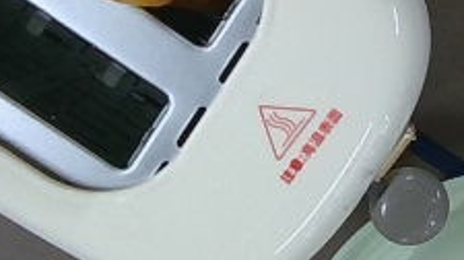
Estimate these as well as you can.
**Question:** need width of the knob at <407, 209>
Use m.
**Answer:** Maybe 0.024m.

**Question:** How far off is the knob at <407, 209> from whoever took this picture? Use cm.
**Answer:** That's 28.5cm.

